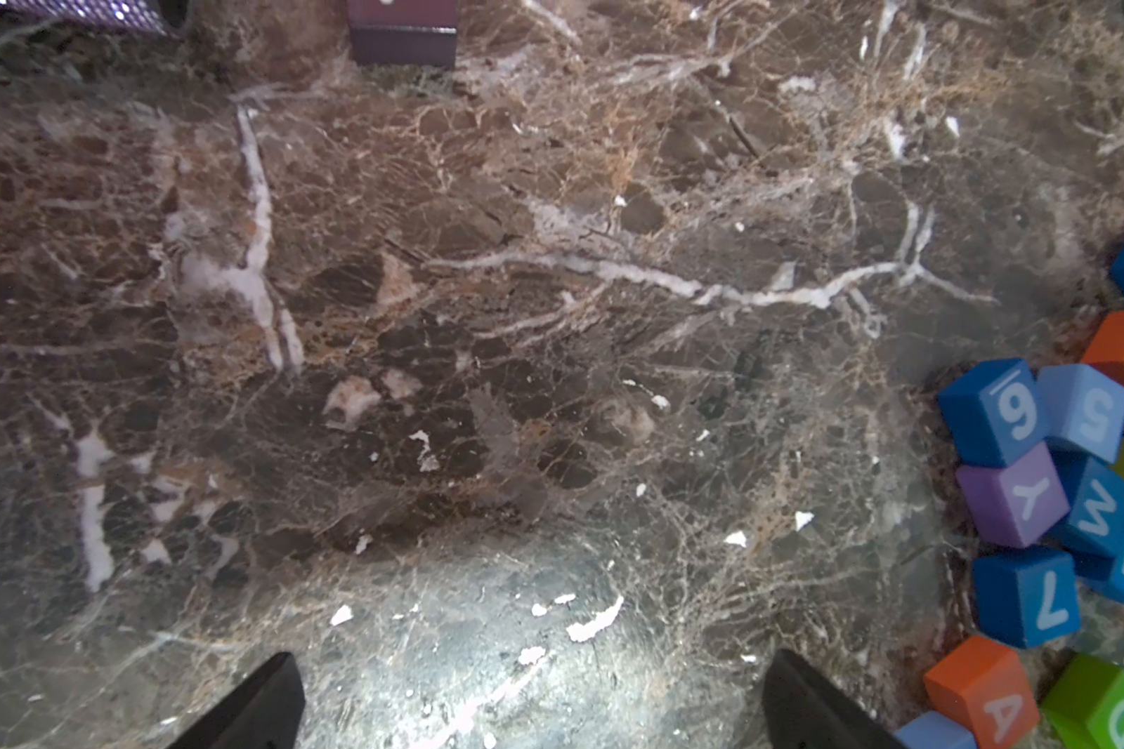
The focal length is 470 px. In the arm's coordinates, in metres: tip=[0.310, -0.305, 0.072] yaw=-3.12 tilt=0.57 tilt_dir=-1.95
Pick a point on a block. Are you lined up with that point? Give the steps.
Block: pixel (979, 688)
Where the gripper would land: (487, 591)
Offset right in the picture ≈ 0.179 m
Offset up in the picture ≈ -0.042 m
Picture right, in the arm's axes = (cos(yaw), sin(yaw)) = (cos(-3.12), sin(-3.12)) = (-1.000, -0.022)
Picture up, in the arm's axes = (-sin(yaw), cos(yaw)) = (0.022, -1.000)
Move = offset right × picture right + offset up × picture up = 0.179 × (-1.000, -0.022) + (-0.042) × (0.022, -1.000) = (-0.180, 0.038) m
Goal = tip + move = (0.310, -0.305) + (-0.180, 0.038) = (0.130, -0.267) m
Length of the move = √((-0.180)² + 0.038²) = 0.184 m
Lined up (within 0.02 m)? 0.184 ≥ 0.02, so no
